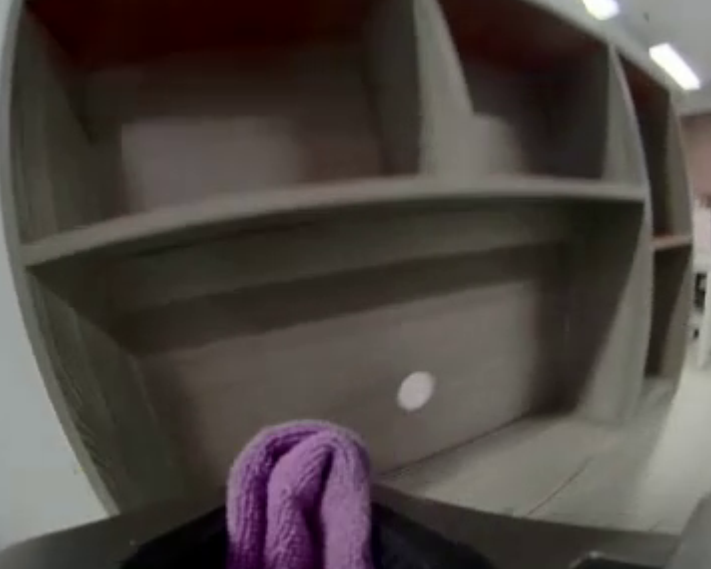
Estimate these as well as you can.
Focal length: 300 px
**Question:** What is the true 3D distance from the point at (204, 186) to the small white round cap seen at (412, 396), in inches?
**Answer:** 13.0 inches

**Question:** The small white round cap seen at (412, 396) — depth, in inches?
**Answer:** 14.2 inches

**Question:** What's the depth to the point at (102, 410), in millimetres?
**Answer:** 150 millimetres

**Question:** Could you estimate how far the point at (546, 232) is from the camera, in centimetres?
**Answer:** 42.2 centimetres

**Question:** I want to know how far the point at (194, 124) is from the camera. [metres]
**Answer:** 0.251 metres

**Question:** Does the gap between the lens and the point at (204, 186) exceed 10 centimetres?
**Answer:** yes

